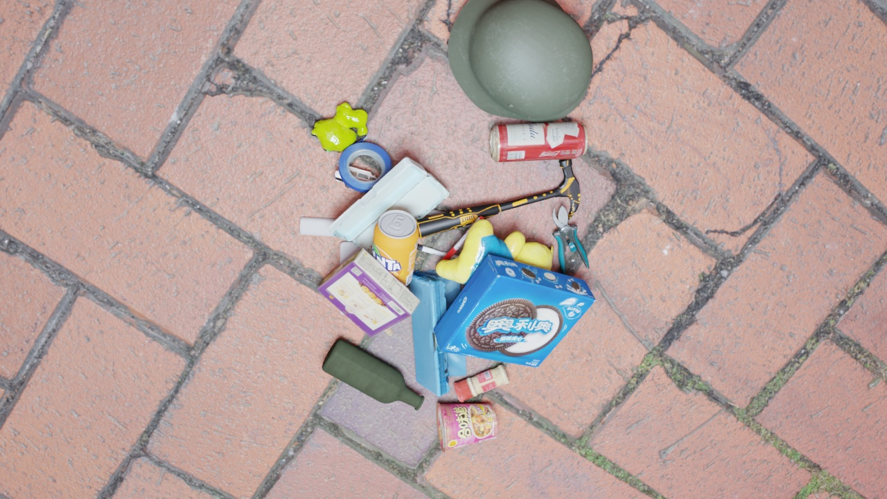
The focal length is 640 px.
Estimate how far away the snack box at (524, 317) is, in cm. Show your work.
Edges: (434, 331), (594, 298)
Physical span ≈ 29.7 cm
Apparent span = sqrt((594 - 434)^2 + (331 - 298)^2) = 163 px
Depth = focal length * physical span / apparent span = 640 * 29.7 / 163 = 116.6 cm
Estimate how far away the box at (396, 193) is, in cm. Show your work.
Edges: (341, 238), (422, 166)
Physical span ≈ 19.6 cm
Apparent span = sqrt((422 - 341)^2 + (238 - 166)^2) = 108 px
Depth = focal length * physical span / apparent span = 640 * 19.6 / 108 = 116.1 cm
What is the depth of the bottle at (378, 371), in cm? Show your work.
Edges: (328, 351), (422, 404)
Physical span ≈ 21.0 cm
Apparent span = sqrt((422 - 328)^2 + (404 - 351)^2) = 108 px
Depth = focal length * physical span / apparent span = 640 * 21.0 / 108 = 124.4 cm
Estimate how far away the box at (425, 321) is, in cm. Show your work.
Edges: (432, 271), (441, 396)
Physical span ≈ 24.2 cm
Apparent span = sqrt((441 - 432)^2 + (396 - 271)^2) = 125 px
Depth = focal length * physical span / apparent span = 640 * 24.2 / 125 = 123.9 cm
